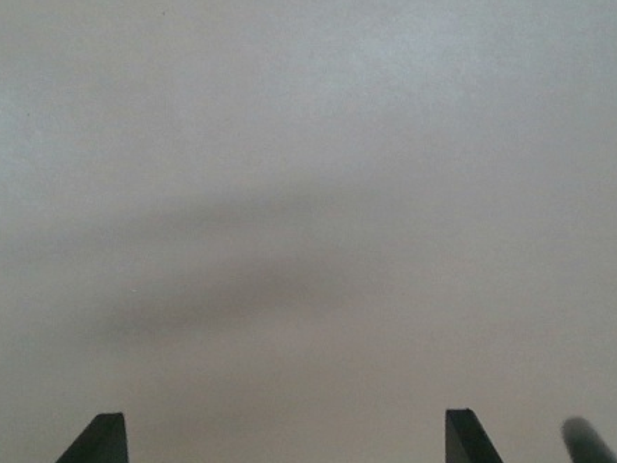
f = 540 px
Input: How much distance separates the camera from the spot at column 267, row 434 in m? Answer in a sentence.
Output: Measured from the camera, the spot at column 267, row 434 is 0.67 m away.
Input: Range to the spot at column 504, row 283 in m? Answer in a sentence.
Output: The spot at column 504, row 283 appears at a camera distance of 0.62 m.
Input: Judging from the image, how far is the spot at column 372, row 455 from the spot at column 267, row 434 in m? Answer in a sentence.
Output: In the real scene, the spot at column 372, row 455 and the spot at column 267, row 434 are separated by 0.13 m, point to point.
Input: Range to the spot at column 226, row 113 in m? Answer in a sentence.
Output: The camera is separated from the spot at column 226, row 113 by 0.59 m.
